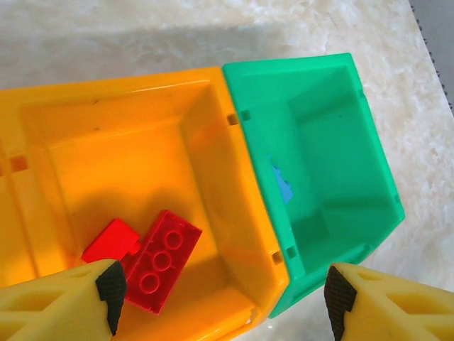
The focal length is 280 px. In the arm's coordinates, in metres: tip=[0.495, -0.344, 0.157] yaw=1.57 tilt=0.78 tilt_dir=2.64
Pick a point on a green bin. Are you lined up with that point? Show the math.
Green bin: pixel (333, 142)
Going straight down, the gripper lands at: (154, 252)
Offset right in the picture ≈ 0.150 m
Offset up in the picture ≈ 0.095 m
Picture right, in the arm's axes = (cos(yaw), sin(yaw)) = (cos(1.57), sin(1.57)) = (0.001, 1.000)
Picture up, in the arm's axes = (-sin(yaw), cos(yaw)) = (-1.000, 0.001)
Move = offset right · picture right + offset up · picture up = 0.150 · (0.001, 1.000) + 0.095 · (-1.000, 0.001) = (-0.095, 0.150) m
Goal = tip + move = (0.495, -0.344) + (-0.095, 0.150) = (0.400, -0.194) m
Distance to move = √((-0.095)² + 0.150²) = 0.178 m
Lined up (within 0.02 m)? 0.178 ≥ 0.02, so no
